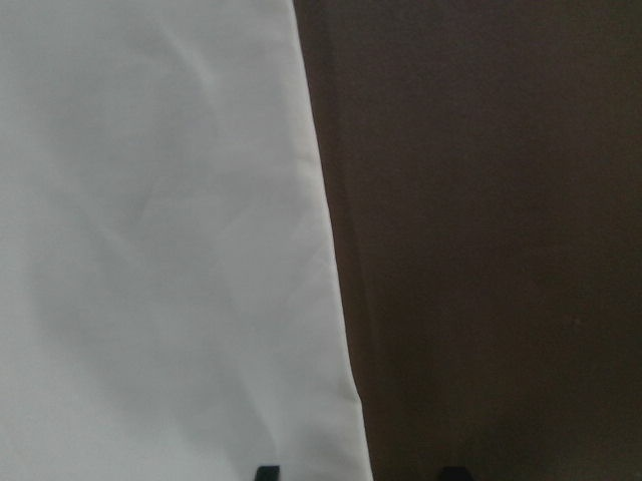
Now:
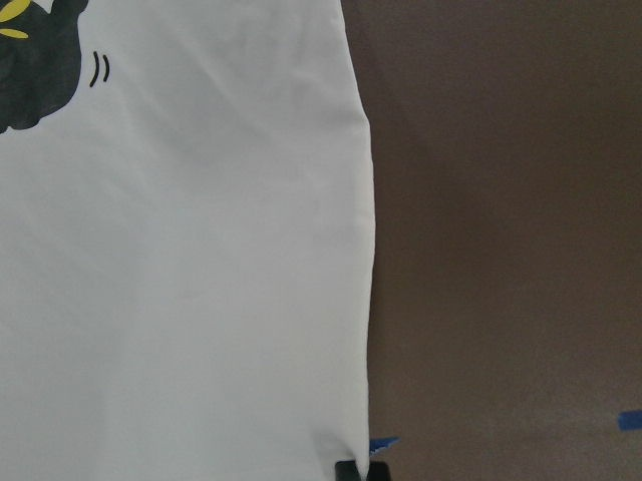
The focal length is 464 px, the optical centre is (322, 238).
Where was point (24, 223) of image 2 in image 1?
out of view
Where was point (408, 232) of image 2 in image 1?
[376, 164]
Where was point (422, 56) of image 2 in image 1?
out of view
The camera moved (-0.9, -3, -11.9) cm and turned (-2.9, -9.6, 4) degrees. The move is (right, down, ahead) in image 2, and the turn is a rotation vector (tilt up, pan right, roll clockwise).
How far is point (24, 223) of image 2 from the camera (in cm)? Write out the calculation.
Same point in image 1: out of view, so can't triangulate
Estimated depth ≈ 31.0 cm
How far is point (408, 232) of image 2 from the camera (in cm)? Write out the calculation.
Same point in image 1: (376, 164)
Lens distortion: small
With the camera's turn undone = (376, 164) rotated by (2.9, 9.6, -4) degrees = (452, 130)
Shift in y = 130 - 232 = -102 px
Pixels from centre = 130 - 238 = -108 px
Depth = (focal length · move down - pixels from centre · move ahead) / shift = (464 · (-3) - (-108) · (-11.9)) / (-102) = (-1392 - 1285.2) / (-102) = -2677.2 / (-102) = 26.2 cm
